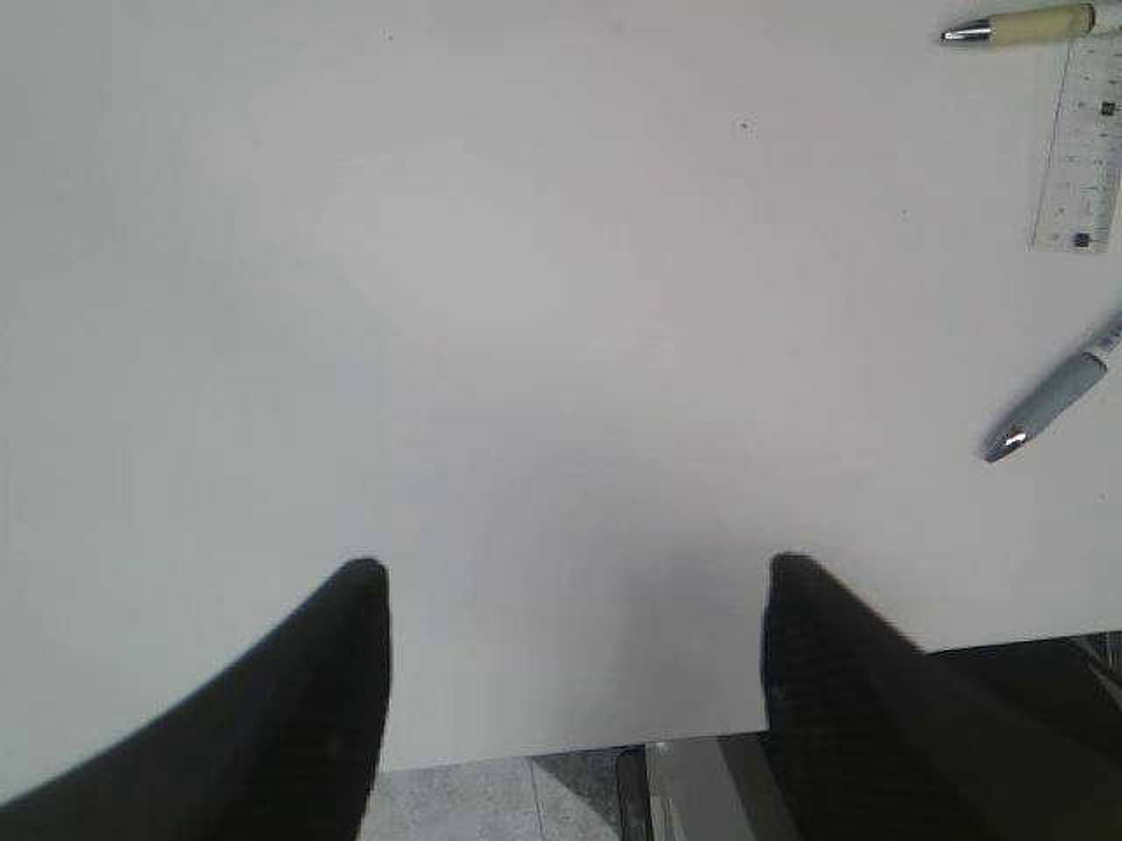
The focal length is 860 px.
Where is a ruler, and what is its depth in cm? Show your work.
Location: (1084, 158)
Endpoints: (1068, 252), (1109, 36)
Apparent span = √((1109 − 1068)² + (252 − 36)²) = 220 px
True span ≈ 8.5 cm
Depth = focal length × true span ÷ apparent span = 860 × 8.5 ÷ 220 = 33.2 cm
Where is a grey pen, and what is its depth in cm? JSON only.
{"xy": [1084, 368], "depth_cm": 33.7}
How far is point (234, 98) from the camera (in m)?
0.348
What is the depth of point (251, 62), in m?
0.347
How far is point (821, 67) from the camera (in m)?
0.342
